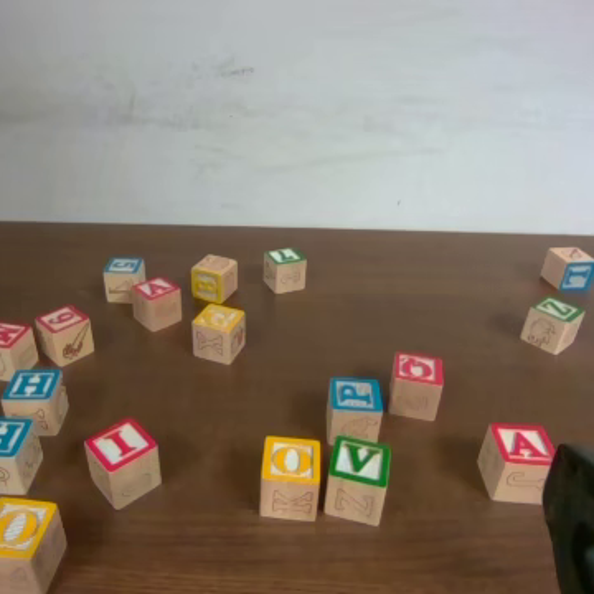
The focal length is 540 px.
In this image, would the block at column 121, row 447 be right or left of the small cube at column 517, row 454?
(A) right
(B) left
B
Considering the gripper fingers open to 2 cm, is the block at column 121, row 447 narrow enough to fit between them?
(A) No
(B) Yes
A
